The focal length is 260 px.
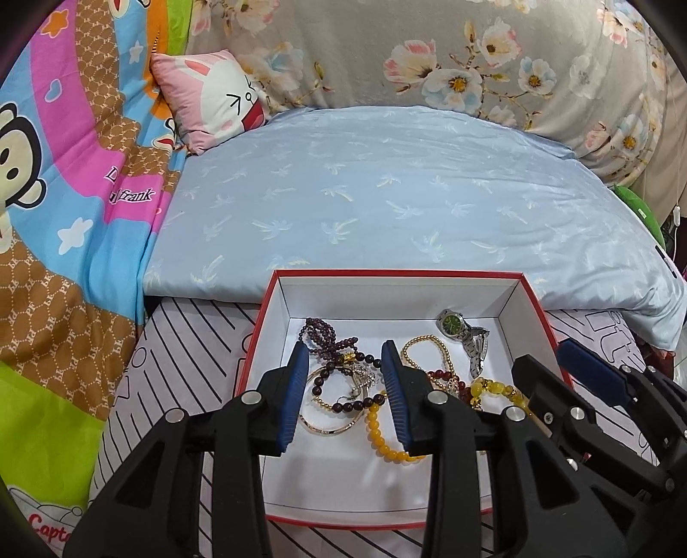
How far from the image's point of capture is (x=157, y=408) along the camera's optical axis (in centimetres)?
17.7

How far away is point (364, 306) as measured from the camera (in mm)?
236

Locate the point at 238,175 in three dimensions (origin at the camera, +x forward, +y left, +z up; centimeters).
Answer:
(42.2, 19.0, 18.6)

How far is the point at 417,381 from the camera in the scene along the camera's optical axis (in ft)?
0.286

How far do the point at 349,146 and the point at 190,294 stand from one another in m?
0.440

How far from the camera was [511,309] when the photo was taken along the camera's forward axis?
0.221 m

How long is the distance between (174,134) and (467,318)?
0.692 metres

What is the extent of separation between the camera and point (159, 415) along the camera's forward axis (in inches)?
6.79

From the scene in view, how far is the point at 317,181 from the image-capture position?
1.273 ft

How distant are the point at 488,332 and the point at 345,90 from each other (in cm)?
87.3

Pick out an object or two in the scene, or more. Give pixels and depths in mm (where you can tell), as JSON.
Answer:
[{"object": "pale blue quilt", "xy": [387, 193], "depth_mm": 360}, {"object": "steel watch", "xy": [466, 333], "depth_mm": 225}, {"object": "pink cushion", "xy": [214, 94], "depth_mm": 520}, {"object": "open box", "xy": [275, 326], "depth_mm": 208}, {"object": "fine gold bead chain", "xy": [422, 342]}, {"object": "thin gold bangle", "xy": [325, 427]}]

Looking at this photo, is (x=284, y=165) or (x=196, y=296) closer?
(x=196, y=296)

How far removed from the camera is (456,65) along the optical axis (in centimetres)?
59.6

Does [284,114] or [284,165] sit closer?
[284,165]

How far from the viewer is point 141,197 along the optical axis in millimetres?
312

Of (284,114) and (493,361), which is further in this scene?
(284,114)

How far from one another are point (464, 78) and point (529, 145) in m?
0.327

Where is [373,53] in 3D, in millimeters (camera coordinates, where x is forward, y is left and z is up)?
(614, -97, 723)
